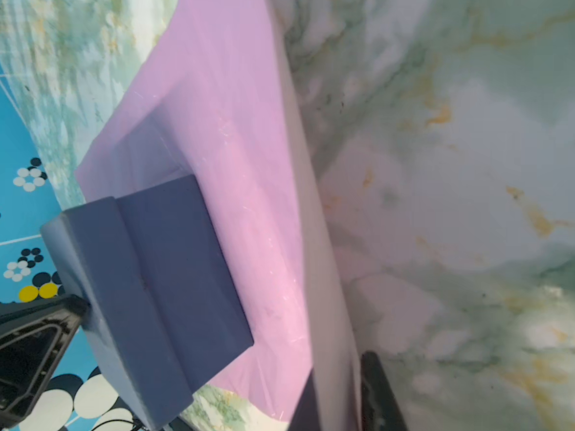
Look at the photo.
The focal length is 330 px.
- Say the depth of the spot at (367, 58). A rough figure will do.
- 4 inches
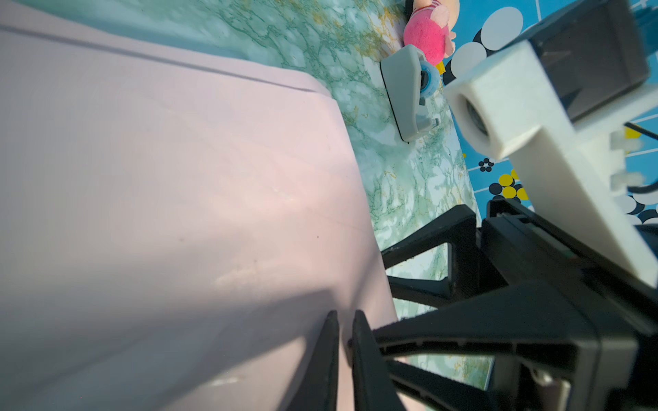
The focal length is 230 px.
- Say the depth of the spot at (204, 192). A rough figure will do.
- 3 inches
